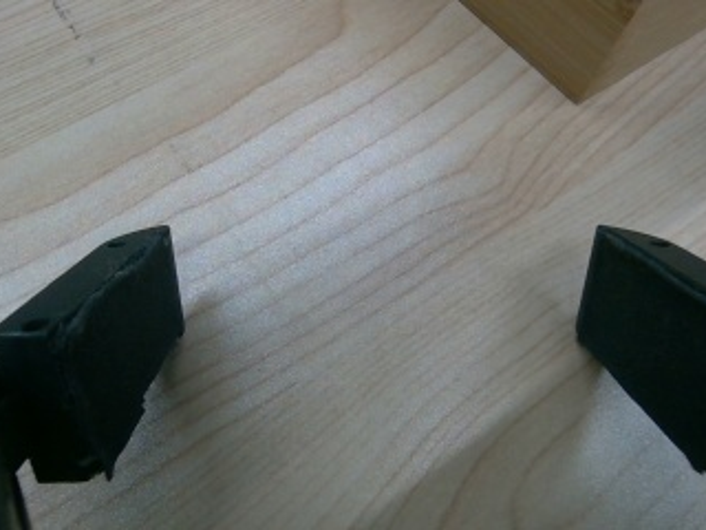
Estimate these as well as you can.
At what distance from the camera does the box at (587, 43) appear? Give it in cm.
11.5 centimetres
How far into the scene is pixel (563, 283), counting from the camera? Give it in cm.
10.6 centimetres
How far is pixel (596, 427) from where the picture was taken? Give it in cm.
9.4 centimetres
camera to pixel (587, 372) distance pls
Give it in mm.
98 millimetres
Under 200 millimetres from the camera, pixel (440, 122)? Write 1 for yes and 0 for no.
1
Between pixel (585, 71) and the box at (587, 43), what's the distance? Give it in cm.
0.7 centimetres
